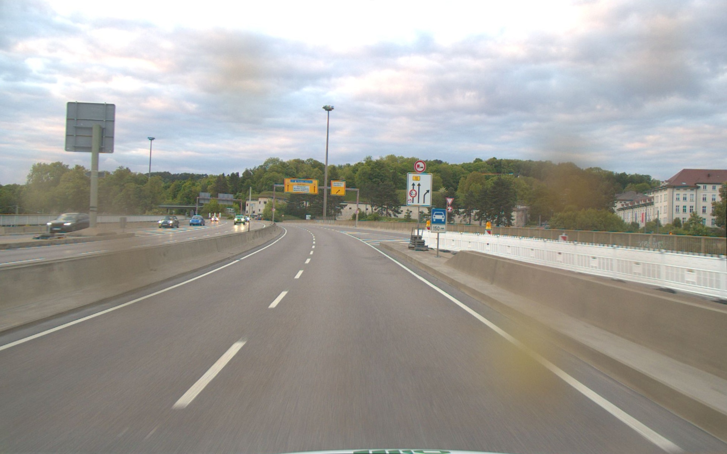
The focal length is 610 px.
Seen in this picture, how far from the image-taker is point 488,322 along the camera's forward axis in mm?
9672

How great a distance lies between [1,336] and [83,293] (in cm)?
397

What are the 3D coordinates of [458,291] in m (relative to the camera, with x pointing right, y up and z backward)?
(2.10, -1.52, -14.36)

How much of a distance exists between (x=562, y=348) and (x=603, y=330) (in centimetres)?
65

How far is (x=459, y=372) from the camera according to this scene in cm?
651

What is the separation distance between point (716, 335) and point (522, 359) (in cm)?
204

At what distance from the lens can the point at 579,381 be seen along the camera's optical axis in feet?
20.1

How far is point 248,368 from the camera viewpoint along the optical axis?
21.7 ft

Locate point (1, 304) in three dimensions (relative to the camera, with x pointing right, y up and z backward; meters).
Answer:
(-5.75, -1.21, -9.54)

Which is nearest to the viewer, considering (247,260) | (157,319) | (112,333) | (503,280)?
(112,333)

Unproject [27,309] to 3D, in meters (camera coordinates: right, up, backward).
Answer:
(-5.58, -1.34, -9.96)

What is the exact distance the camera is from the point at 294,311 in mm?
11002

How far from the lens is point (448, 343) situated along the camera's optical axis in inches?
318

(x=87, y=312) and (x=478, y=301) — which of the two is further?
(x=478, y=301)

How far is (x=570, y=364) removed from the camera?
6.91 meters

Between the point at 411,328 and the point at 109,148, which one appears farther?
the point at 109,148

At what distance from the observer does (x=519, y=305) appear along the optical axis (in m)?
10.3

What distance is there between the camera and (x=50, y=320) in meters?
9.61

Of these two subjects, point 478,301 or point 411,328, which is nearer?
point 411,328

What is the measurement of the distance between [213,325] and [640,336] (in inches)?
234

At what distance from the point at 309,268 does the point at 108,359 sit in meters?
14.5

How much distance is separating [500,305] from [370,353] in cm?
449

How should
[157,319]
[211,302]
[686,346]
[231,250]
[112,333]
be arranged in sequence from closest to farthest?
[686,346], [112,333], [157,319], [211,302], [231,250]
